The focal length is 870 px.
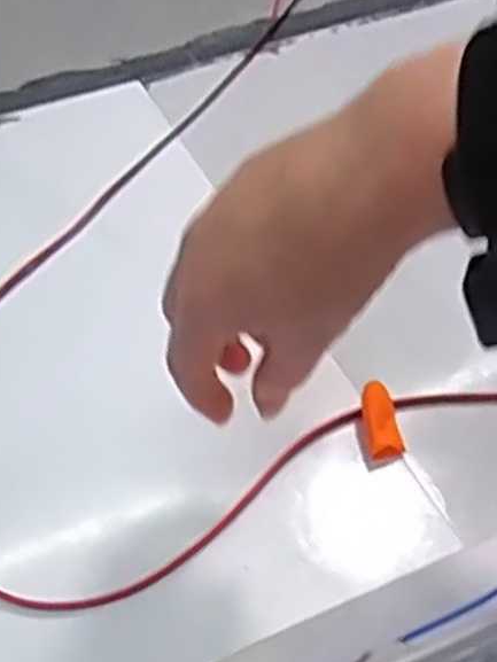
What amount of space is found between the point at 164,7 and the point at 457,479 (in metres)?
0.524

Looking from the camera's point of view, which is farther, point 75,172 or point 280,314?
point 75,172

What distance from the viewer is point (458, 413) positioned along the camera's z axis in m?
0.479

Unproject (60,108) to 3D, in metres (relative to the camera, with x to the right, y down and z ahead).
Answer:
(-0.130, -0.148, 0.654)

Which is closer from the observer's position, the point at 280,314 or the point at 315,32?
the point at 280,314

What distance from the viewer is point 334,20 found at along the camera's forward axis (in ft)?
2.469

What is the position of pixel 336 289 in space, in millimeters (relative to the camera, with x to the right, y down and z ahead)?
(30, -13, 307)

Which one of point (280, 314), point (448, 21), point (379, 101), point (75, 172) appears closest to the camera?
point (379, 101)

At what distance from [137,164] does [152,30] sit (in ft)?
0.672

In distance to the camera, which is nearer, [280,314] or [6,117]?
[280,314]

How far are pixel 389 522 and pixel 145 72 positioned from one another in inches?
16.29

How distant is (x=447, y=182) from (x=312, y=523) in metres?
0.224

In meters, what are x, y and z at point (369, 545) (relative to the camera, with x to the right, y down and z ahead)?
(0.061, 0.109, 0.430)

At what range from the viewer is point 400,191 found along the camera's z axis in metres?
0.274

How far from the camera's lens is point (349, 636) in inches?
12.59

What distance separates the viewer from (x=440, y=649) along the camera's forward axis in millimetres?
245

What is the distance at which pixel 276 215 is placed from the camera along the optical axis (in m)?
0.304

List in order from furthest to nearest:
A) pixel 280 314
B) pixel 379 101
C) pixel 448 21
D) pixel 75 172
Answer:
pixel 448 21, pixel 75 172, pixel 280 314, pixel 379 101

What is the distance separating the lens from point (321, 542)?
42.9cm

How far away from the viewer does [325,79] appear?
0.700m

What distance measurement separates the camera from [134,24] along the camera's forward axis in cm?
79.8

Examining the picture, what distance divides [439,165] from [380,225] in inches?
1.12

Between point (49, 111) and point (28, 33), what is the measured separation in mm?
164
